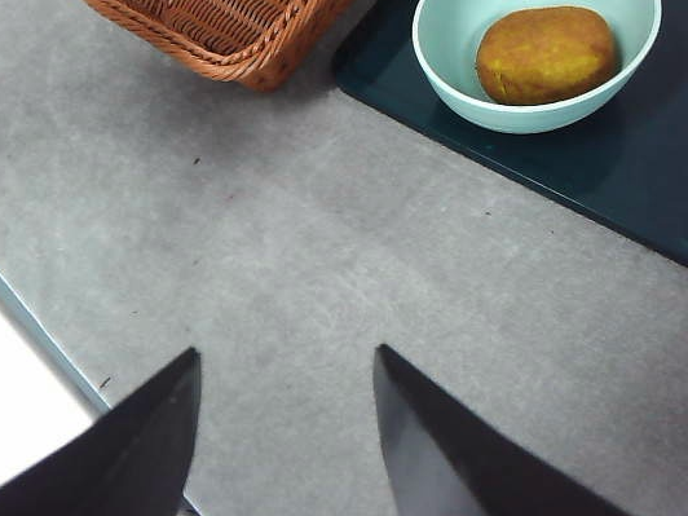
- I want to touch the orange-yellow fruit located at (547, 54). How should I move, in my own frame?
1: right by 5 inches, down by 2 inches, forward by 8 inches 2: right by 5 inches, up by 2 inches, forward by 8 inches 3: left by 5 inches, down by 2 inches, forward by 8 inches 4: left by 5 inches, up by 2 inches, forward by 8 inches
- 2
